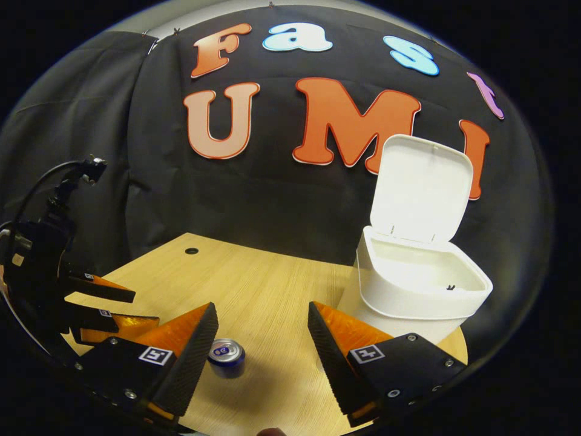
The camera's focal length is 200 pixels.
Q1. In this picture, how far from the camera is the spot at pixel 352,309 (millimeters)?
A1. 240 millimeters.

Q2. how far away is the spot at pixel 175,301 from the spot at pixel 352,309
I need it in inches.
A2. 16.9 inches.

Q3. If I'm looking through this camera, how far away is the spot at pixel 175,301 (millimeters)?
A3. 396 millimeters.

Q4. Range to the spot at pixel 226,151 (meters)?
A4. 0.620 meters.

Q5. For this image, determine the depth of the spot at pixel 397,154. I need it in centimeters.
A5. 29.5 centimeters.

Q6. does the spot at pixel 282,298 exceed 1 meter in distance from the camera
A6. No.

